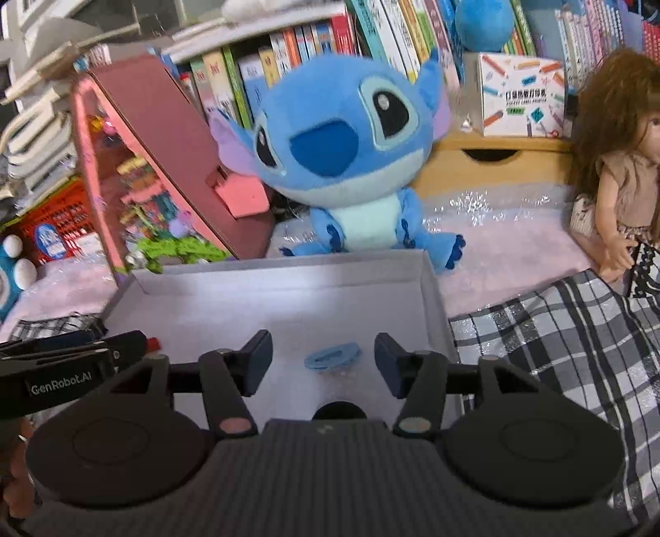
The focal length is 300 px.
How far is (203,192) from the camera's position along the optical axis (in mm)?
251

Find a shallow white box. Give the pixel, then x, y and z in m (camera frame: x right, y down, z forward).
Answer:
(429,280), at (0.077, 0.013, 0.221)

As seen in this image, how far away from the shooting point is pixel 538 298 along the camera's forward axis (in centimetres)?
19.7

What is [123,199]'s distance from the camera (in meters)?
0.258

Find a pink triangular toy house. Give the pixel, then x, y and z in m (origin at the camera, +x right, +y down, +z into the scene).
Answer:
[165,165], at (-0.131, -0.079, 0.217)

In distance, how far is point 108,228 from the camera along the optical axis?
25.9 centimetres

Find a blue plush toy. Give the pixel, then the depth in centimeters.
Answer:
[350,152], 19.3 centimeters

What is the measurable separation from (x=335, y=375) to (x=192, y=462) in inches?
6.27

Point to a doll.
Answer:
(618, 165)

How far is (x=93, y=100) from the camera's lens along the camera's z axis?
0.176m

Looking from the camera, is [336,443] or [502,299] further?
[502,299]

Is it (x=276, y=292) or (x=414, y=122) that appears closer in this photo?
(x=414, y=122)

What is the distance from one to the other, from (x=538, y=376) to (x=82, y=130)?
0.395 metres

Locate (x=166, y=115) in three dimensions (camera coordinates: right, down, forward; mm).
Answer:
(-145, -134, 228)

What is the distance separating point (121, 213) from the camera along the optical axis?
0.265 meters

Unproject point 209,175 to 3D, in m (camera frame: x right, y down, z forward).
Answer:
(-0.108, -0.081, 0.263)

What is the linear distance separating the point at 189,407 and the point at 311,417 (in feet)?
0.288

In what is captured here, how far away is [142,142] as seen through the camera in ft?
0.653

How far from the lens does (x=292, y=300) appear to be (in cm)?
25.2

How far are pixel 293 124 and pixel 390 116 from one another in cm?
6.5

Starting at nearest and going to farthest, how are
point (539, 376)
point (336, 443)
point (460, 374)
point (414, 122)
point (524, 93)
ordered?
point (336, 443)
point (460, 374)
point (539, 376)
point (414, 122)
point (524, 93)
